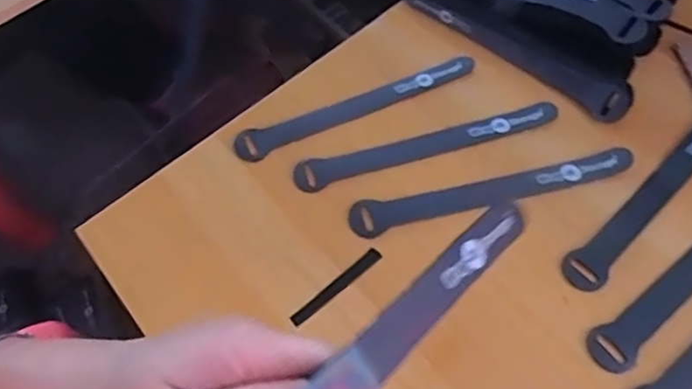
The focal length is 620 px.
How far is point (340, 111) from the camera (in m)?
0.484
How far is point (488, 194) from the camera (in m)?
0.430
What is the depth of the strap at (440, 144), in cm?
46.0
